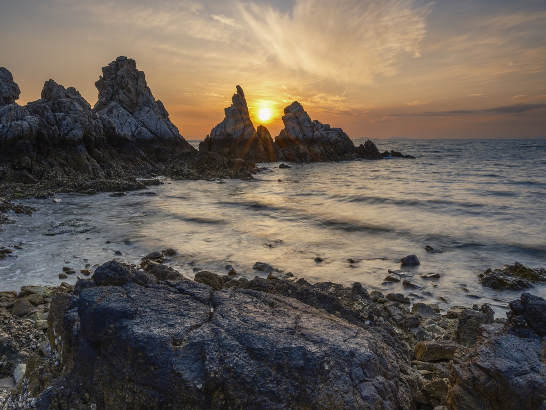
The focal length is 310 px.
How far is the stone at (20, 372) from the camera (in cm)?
421.1
